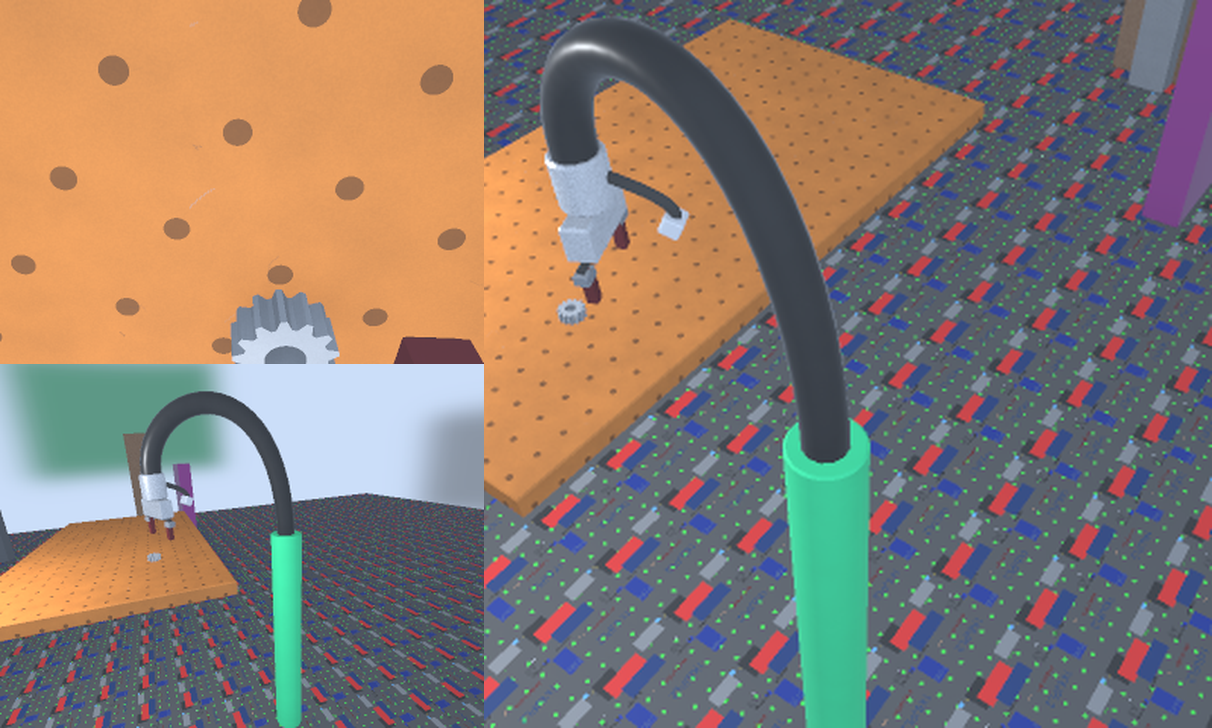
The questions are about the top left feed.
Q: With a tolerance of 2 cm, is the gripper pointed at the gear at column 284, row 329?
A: no
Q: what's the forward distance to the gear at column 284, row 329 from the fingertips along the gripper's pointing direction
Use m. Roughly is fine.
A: 0.03 m
